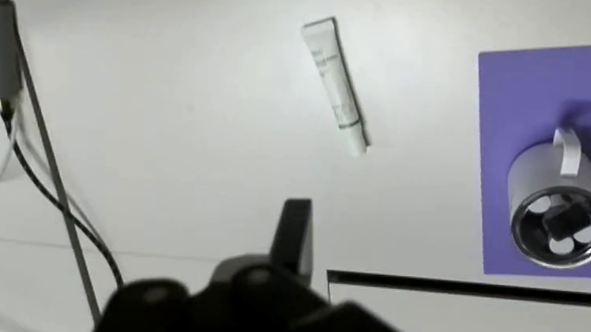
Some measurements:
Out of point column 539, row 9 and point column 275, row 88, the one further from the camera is point column 275, row 88.
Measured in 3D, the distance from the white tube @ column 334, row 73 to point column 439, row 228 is 21.2 cm.
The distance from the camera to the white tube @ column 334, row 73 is 57.4 cm.
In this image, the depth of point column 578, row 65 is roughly 51.2 cm.
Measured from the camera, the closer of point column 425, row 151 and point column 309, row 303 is point column 309, row 303.
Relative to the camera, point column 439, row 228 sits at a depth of 63.5 cm.
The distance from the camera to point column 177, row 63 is 63.7 cm.
